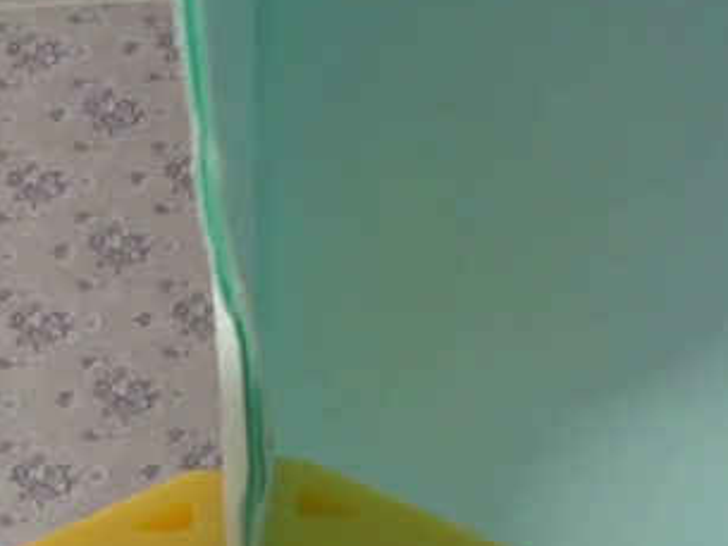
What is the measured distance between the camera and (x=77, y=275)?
72.6cm

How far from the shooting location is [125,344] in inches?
28.52

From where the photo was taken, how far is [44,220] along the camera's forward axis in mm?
729

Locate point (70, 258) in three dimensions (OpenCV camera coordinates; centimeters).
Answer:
(-23.5, -1.1, 72.8)

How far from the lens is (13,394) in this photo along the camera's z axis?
0.703 meters

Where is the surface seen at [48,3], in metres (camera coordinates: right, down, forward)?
(-0.270, -0.231, 0.756)

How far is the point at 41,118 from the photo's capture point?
0.741 metres

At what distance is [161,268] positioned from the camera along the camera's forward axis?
2.425 feet

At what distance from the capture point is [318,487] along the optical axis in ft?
0.286

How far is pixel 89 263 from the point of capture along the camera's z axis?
28.72 inches

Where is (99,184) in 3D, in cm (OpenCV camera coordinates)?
(-21.7, -7.1, 74.1)

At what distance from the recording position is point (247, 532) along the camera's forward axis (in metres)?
0.075
